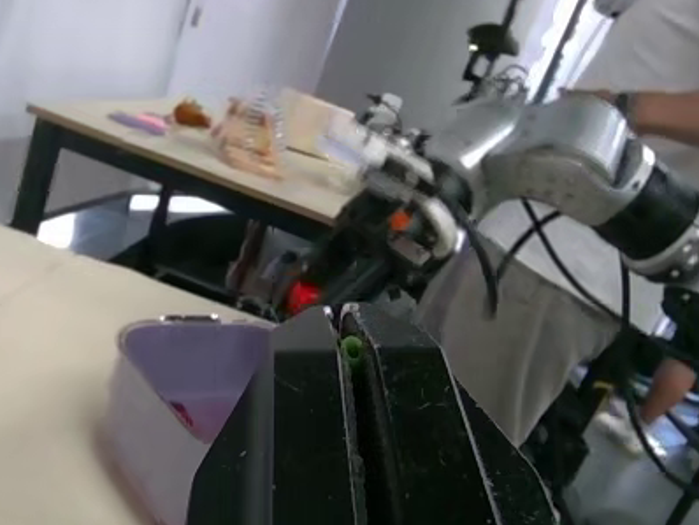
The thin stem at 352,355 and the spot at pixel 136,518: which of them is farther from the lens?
The spot at pixel 136,518

